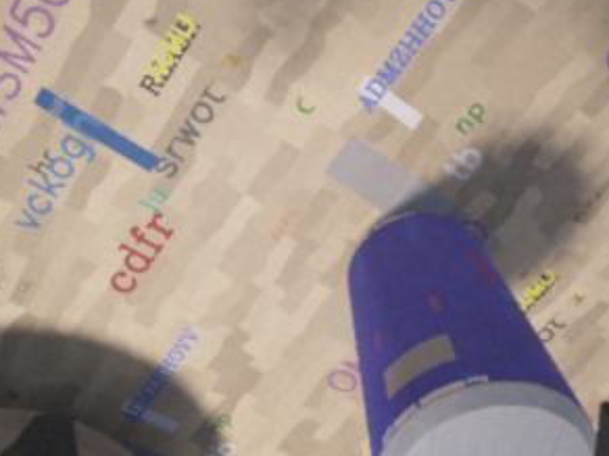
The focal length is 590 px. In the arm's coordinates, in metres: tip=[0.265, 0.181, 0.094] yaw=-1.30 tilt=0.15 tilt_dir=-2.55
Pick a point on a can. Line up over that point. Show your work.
Can: pixel (461, 394)
Spot straight below the gripper: (319, 177)
Offset right in the image ≈ 0.034 m
Offset up in the image ≈ -0.019 m
Image right, in the arm's axes = (cos(yaw), sin(yaw)) = (cos(-1.30), sin(-1.30)) = (0.267, -0.964)
Image up, in the arm's axes = (-sin(yaw), cos(yaw)) = (0.964, 0.267)
Move = offset right × image right + offset up × image up = 0.034 × (0.267, -0.964) + (-0.019) × (0.964, 0.267) = (-0.009, -0.038) m
New position = tip + move = (0.265, 0.181) + (-0.009, -0.038) = (0.256, 0.143) m
Length of the move = √((-0.009)² + (-0.038)²) = 0.039 m
Lined up before the move (within 0.02 m)? 0.039 ≥ 0.02, so no
